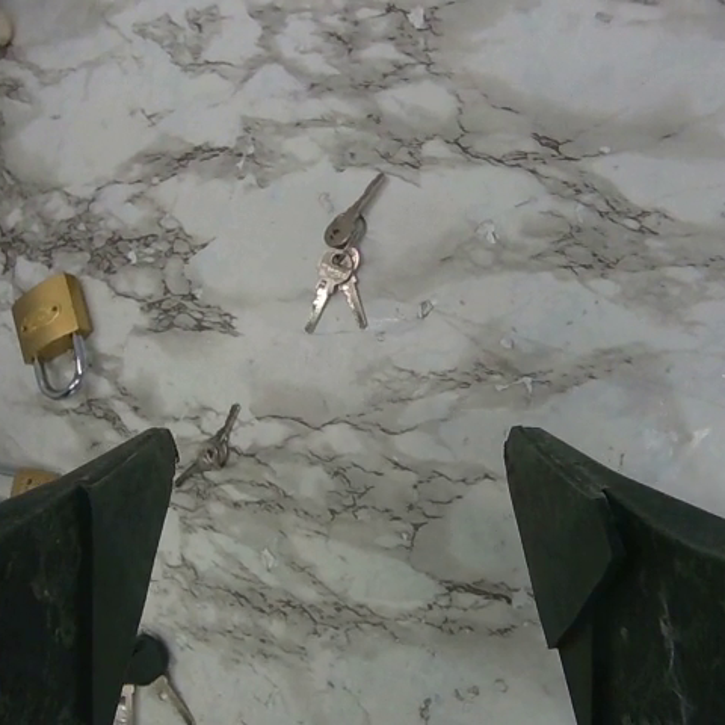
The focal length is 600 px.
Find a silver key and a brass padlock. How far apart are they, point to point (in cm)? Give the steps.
Silver key: pixel (349, 227), depth ≈ 29.6 cm
Brass padlock: pixel (53, 325), depth ≈ 34.7 cm
Offset in the image plane ≈ 18.1 cm
Depth offset = 34.7 - 29.6 = 5.1 cm
Distance = √(offset in the image plane² + depth offset²) = √(18.1² + 5.1²) = 18.8 cm
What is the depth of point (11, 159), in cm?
40.3
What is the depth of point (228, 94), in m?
0.339
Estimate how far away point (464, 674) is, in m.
0.254
